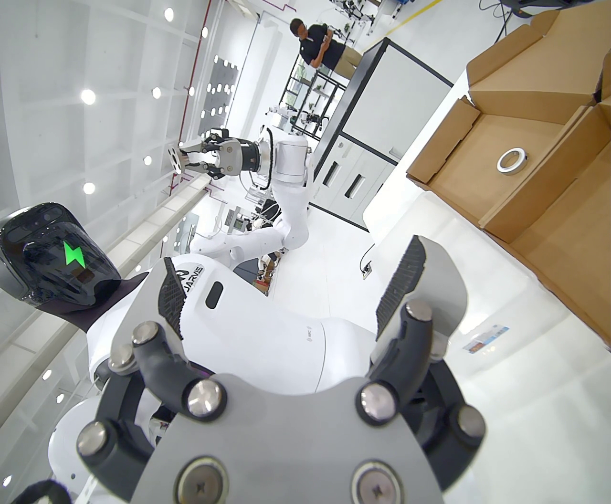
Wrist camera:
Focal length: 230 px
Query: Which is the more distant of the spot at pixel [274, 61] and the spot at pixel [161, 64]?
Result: spot at pixel [274, 61]
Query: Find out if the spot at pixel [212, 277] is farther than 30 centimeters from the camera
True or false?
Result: True
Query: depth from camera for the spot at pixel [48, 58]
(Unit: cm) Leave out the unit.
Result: 297
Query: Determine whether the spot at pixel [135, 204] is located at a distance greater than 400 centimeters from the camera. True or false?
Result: True
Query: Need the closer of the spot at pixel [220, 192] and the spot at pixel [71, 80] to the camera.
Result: spot at pixel [71, 80]
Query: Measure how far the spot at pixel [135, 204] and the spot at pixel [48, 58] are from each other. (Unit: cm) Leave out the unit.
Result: 335
